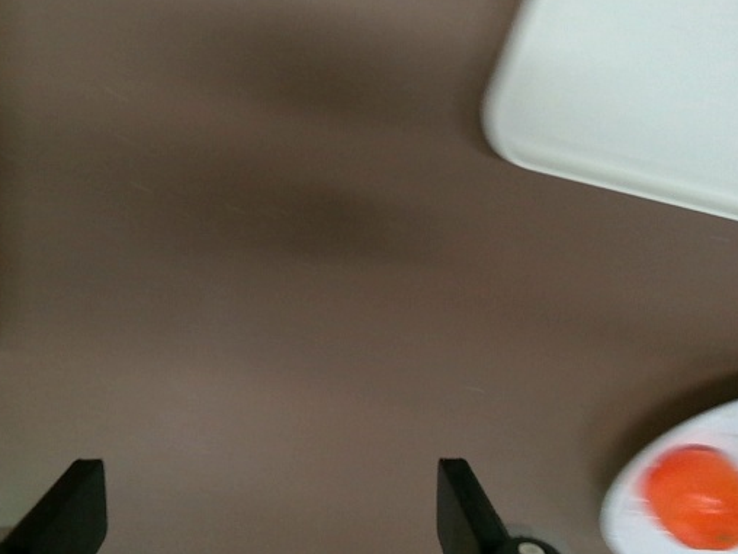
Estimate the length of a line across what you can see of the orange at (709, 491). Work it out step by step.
Real size ≈ 7.0 cm
Opposite edges: (670, 531), (735, 466)
Size in the image = √((735 - 670)² + (531 - 466)²) = 92 px
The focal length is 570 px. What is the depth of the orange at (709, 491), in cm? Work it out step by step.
Depth = focal length · real size / size in the image = 570 · 7.0 / 92 = 43.4 cm
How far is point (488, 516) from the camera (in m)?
0.118
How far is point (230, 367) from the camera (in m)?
0.395
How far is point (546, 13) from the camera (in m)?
0.279
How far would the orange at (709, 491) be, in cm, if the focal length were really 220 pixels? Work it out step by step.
Depth = focal length · real size / size in the image = 220 · 7.0 / 92 = 16.7 cm
